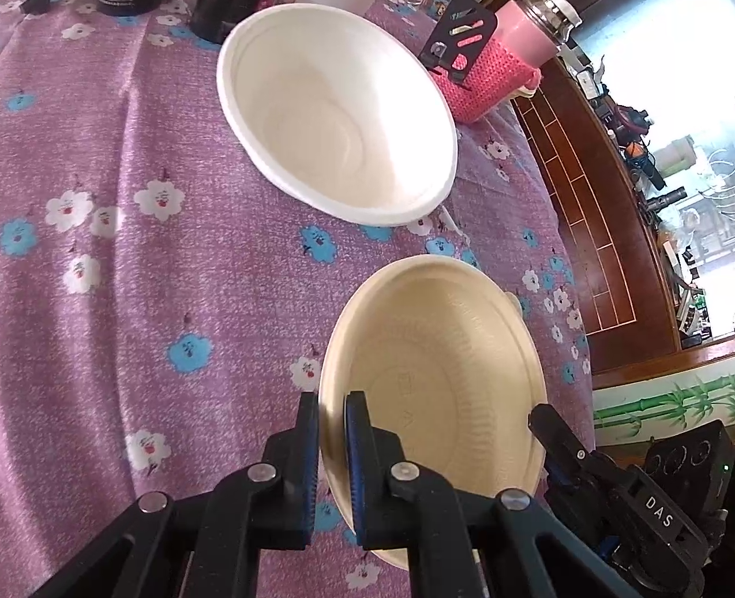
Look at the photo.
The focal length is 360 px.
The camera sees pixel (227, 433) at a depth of 0.139m.
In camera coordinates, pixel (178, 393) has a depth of 0.132m.
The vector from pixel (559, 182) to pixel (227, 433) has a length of 1.024m.
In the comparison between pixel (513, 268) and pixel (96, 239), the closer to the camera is pixel (96, 239).
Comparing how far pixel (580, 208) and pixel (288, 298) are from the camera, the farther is pixel (580, 208).
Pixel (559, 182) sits 0.862m from the camera.
